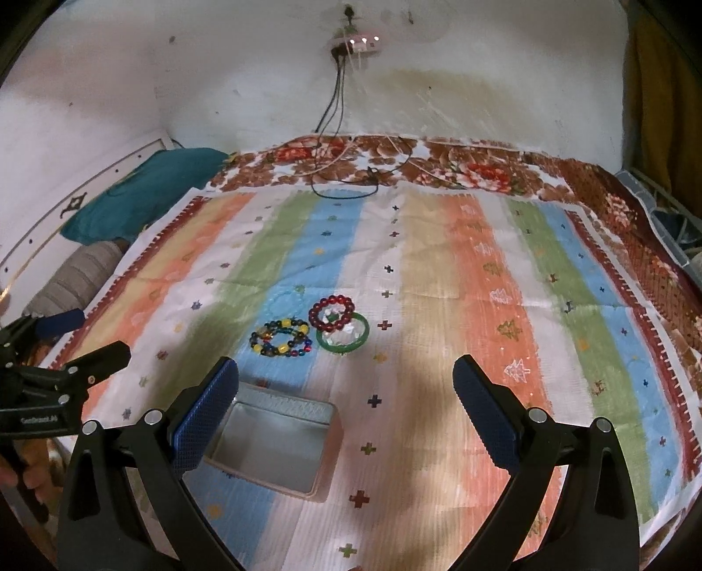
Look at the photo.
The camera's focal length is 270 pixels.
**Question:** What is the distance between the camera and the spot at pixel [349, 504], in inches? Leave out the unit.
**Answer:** 8

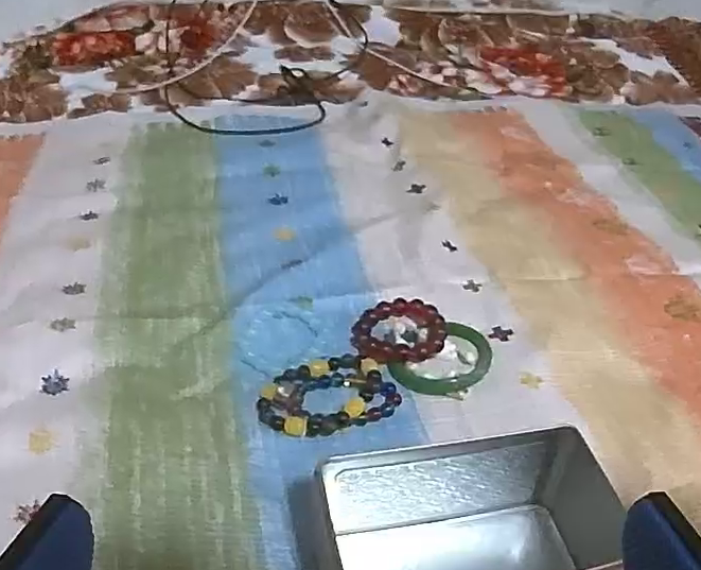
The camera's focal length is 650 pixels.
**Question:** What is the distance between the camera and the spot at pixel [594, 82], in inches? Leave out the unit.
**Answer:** 38

